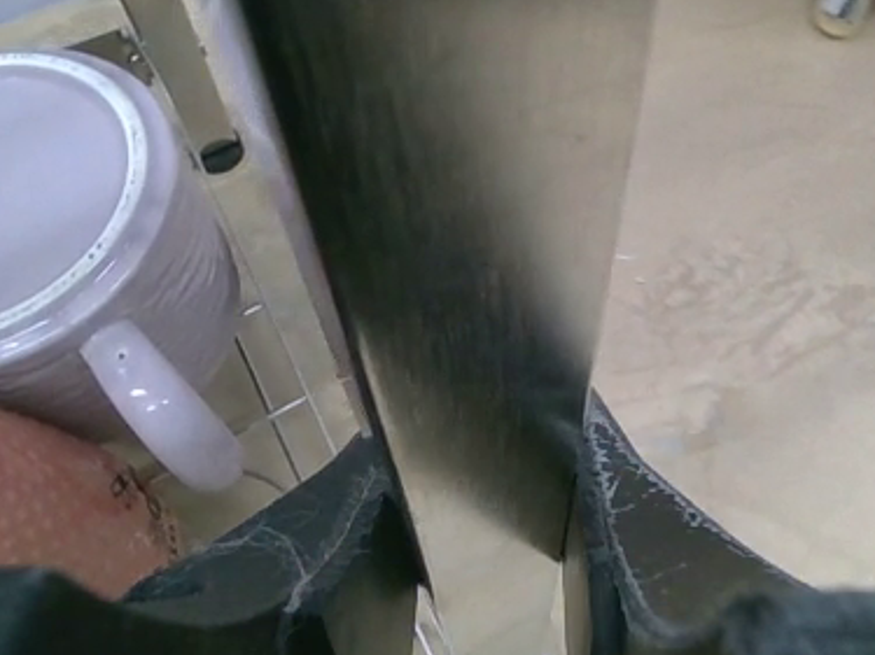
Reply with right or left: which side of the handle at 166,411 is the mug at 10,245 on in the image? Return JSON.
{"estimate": "left"}
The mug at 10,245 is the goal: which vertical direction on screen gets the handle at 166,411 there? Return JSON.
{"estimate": "up"}
